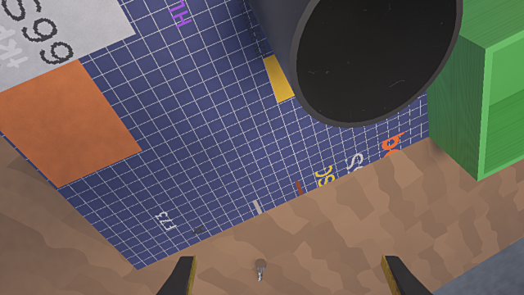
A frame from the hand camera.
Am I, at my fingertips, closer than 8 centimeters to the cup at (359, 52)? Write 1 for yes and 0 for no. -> 0
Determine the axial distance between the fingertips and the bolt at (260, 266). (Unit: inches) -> That'd be 8 inches.
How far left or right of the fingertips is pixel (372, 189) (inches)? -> Best guess: 4 inches to the right.
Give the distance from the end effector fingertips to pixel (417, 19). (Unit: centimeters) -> I'd put it at 13 centimeters.
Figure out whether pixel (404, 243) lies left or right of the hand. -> Right, I think.
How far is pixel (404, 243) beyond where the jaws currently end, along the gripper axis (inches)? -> 11 inches along the approach axis.
